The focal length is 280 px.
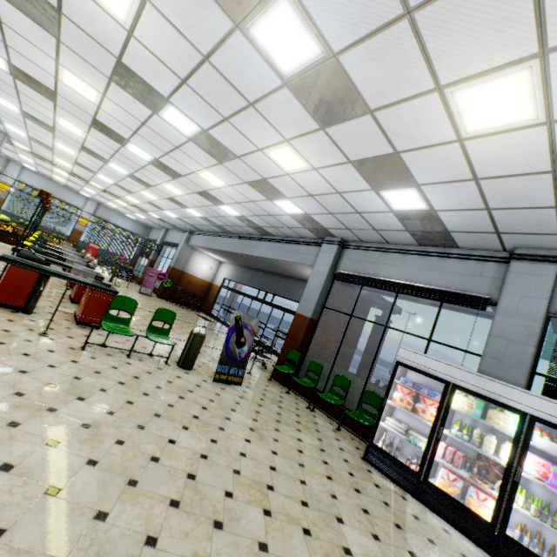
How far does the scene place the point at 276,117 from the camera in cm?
471

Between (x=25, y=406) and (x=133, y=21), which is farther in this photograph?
(x=133, y=21)

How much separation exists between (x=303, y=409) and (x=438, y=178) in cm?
582

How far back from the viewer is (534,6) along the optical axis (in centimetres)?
224

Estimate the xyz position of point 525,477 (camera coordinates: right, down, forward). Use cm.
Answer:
(380, 307, 429)

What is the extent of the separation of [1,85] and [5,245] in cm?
923

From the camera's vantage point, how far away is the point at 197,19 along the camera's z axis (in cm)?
352

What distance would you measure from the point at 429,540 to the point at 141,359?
5.64 m

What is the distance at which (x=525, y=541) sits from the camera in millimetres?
3791

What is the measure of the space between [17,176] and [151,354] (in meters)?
24.0

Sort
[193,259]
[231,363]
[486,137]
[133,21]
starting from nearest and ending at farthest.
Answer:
[486,137] → [133,21] → [231,363] → [193,259]

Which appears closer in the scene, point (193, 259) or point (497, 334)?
point (497, 334)

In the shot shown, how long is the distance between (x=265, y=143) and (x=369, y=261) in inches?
180

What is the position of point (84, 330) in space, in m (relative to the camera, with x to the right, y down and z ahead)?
(-4.36, 1.17, 6.28)

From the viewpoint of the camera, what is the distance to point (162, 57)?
438 cm

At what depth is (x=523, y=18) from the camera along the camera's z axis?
2332 mm

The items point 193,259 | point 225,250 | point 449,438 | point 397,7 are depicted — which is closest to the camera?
point 397,7

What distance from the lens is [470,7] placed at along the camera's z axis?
239 cm

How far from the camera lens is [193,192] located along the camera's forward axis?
417 inches

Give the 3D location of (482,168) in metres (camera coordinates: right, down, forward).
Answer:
(2.95, -1.59, 4.03)

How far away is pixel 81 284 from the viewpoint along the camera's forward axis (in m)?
6.28

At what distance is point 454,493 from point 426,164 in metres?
5.22

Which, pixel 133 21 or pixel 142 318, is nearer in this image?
pixel 133 21
